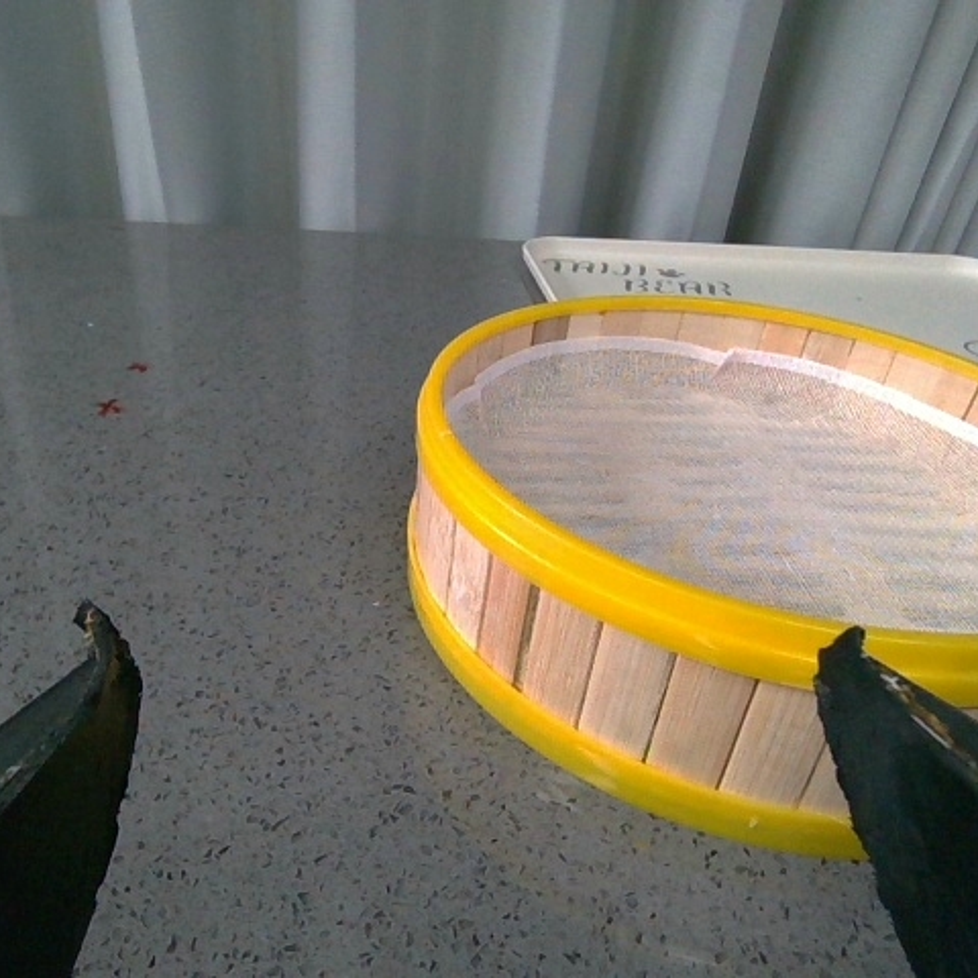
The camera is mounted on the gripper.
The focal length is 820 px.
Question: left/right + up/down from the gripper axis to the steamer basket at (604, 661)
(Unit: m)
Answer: 0.04 meters right, 0.07 meters down

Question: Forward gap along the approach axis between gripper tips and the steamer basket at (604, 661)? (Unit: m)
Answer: about 0.07 meters

